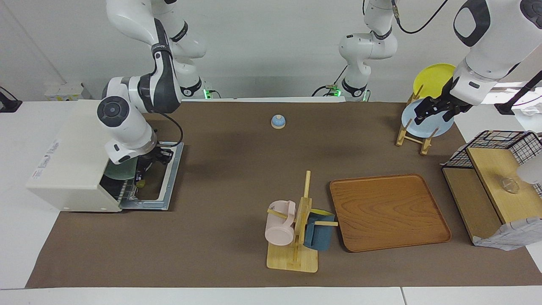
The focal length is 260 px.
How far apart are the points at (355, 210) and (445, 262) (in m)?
0.31
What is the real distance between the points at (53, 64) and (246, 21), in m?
1.32
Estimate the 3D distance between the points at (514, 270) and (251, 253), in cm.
83.7
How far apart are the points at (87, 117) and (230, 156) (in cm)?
51.3
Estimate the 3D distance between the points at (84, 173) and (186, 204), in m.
0.32
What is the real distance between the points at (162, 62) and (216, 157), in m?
0.47
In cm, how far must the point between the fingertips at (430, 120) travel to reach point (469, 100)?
20.4
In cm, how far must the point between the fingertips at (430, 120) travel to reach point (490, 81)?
21.2
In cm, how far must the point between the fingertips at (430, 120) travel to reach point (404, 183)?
31.0
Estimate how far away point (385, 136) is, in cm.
113.0
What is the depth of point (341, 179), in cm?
99.4
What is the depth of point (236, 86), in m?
1.95
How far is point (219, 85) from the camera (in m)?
1.94
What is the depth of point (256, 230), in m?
0.88
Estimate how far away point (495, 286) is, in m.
0.80
